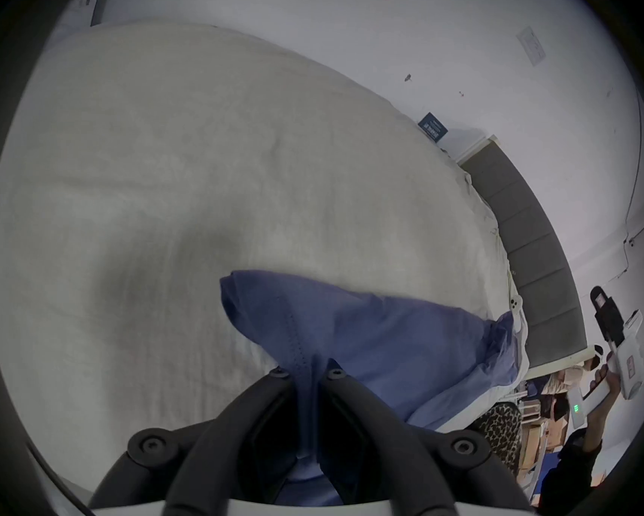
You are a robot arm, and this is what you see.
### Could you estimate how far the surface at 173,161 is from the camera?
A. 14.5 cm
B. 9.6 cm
A.

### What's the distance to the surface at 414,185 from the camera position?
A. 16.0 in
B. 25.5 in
A.

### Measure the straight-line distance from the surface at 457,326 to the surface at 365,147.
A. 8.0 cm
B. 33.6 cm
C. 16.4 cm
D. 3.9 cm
B.

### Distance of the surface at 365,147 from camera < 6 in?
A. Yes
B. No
B.

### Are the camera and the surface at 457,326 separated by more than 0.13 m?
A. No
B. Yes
B.

